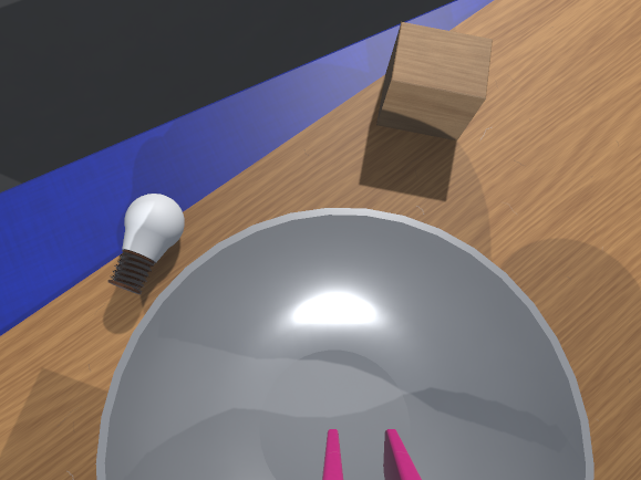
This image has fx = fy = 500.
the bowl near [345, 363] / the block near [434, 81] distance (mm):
142
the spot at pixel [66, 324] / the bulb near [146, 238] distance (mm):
62
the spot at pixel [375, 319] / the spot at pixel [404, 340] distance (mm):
17
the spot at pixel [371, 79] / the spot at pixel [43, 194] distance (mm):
192
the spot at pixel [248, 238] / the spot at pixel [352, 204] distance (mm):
87
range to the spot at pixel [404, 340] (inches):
9.6
